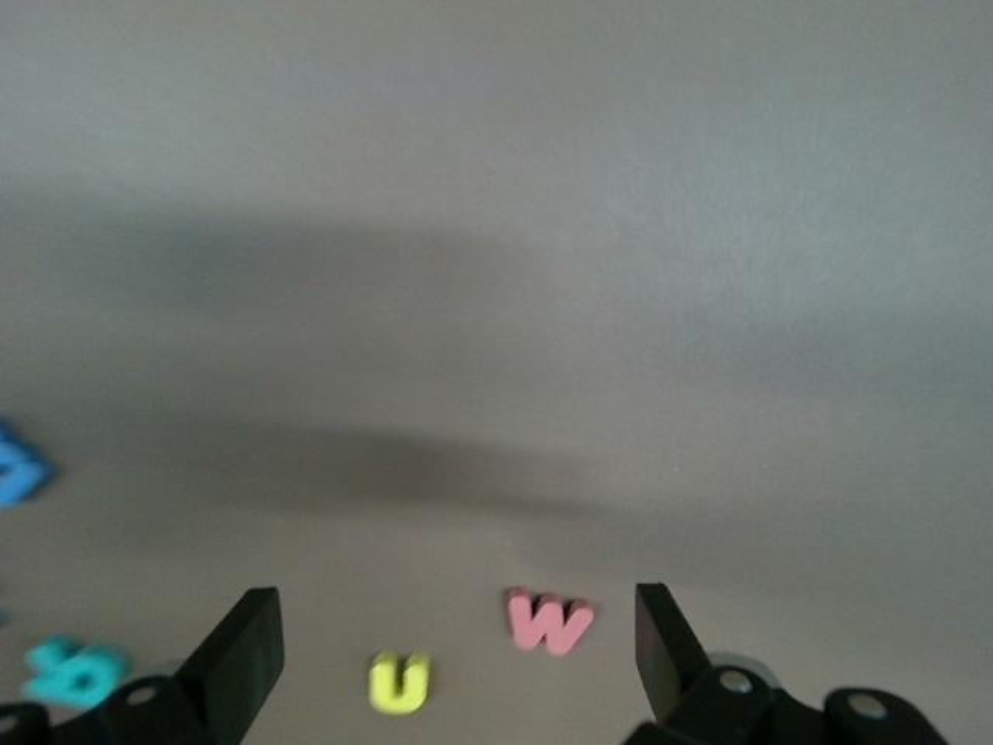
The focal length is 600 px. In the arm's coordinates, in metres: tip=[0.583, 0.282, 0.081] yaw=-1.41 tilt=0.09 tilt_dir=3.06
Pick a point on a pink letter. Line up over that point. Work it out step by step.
Pink letter: at (550, 624)
Where the gripper would land: (476, 480)
Offset right in the picture ≈ 0.030 m
Offset up in the picture ≈ -0.063 m
Picture right, in the arm's axes = (cos(yaw), sin(yaw)) = (cos(-1.41), sin(-1.41)) = (0.160, -0.987)
Picture up, in the arm's axes = (-sin(yaw), cos(yaw)) = (0.987, 0.160)
Move = offset right × picture right + offset up × picture up = 0.030 × (0.160, -0.987) + (-0.063) × (0.987, 0.160) = (-0.057, -0.040) m
New position = tip + move = (0.583, 0.282) + (-0.057, -0.040) = (0.526, 0.242) m
Distance to move = √((-0.057)² + (-0.040)²) = 0.070 m
Lined up already (within 0.02 m)? 0.070 ≥ 0.02, so no
